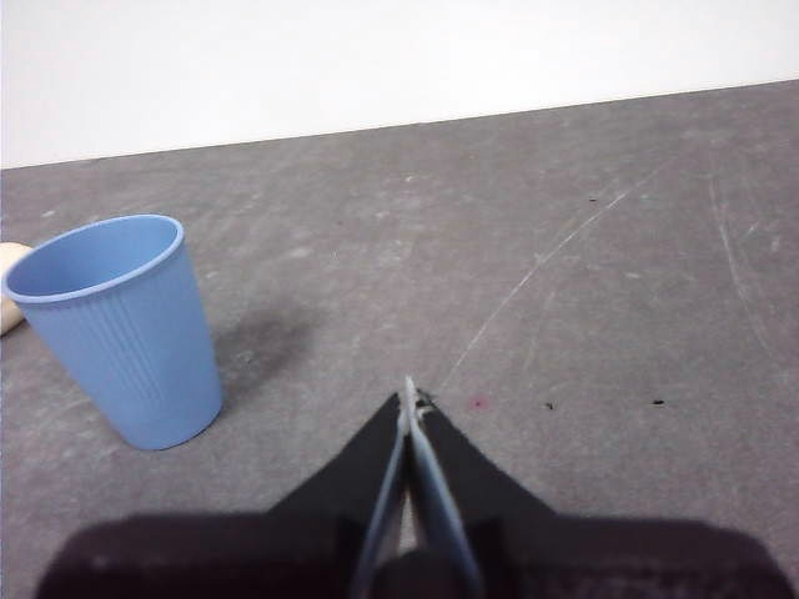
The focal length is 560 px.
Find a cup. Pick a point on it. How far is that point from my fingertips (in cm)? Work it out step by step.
Where the fingertips would meet: at (408, 406), depth ≈ 13.4 cm
Cup: at (106, 290), depth ≈ 24.1 cm
Forward = object depth - fingertip depth = 24.1 - 13.4 = 10.7 cm
Right of the fingertips ≈ -12.9 cm
Down from the fingertips ≈ -2.9 cm
Total distance = √(forward² + right² + down²) = √(10.7² + (-12.9)² + (-2.9)²) = 17.0 cm
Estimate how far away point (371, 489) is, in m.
0.086
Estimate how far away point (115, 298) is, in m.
0.245
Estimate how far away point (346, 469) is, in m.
0.091
